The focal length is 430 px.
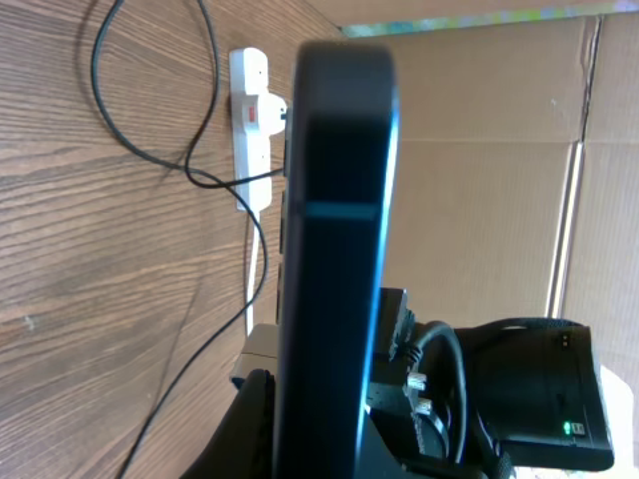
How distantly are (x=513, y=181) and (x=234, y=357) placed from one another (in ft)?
2.06

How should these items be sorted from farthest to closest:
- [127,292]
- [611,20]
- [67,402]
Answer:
[611,20], [127,292], [67,402]

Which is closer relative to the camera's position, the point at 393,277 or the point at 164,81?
the point at 164,81

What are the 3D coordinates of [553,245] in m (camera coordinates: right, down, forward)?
(0.445, 0.012, 0.862)

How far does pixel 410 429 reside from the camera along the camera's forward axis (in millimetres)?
168

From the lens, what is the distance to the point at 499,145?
2.858 feet

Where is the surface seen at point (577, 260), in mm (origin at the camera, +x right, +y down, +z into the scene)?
(484, 39, 852)

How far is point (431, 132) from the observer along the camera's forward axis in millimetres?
911

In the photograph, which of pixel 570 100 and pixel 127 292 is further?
pixel 570 100

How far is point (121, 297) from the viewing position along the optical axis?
1.333 feet

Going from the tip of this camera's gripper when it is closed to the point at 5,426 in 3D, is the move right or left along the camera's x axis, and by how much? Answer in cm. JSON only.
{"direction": "left", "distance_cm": 23.0}

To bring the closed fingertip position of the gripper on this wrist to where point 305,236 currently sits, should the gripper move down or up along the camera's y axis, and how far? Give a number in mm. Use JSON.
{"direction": "up", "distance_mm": 34}

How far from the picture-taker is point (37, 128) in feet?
1.03

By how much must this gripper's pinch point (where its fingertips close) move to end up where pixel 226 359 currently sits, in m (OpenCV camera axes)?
(-0.121, 0.134, 0.499)

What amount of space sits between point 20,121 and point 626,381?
1022 mm

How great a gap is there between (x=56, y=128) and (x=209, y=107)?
8.22 inches

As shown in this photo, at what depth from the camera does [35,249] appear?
31.9 cm

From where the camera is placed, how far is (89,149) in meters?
0.36

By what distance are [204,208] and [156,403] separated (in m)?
0.23

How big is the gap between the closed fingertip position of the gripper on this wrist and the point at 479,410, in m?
0.16

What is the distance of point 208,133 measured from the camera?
0.51 meters

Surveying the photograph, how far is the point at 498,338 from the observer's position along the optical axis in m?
0.23

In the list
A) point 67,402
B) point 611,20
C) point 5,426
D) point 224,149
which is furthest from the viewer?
point 611,20

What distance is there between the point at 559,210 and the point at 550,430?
74.0 cm

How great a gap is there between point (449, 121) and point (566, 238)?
317 mm

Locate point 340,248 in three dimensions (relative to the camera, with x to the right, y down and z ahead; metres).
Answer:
(0.002, 0.001, 0.051)
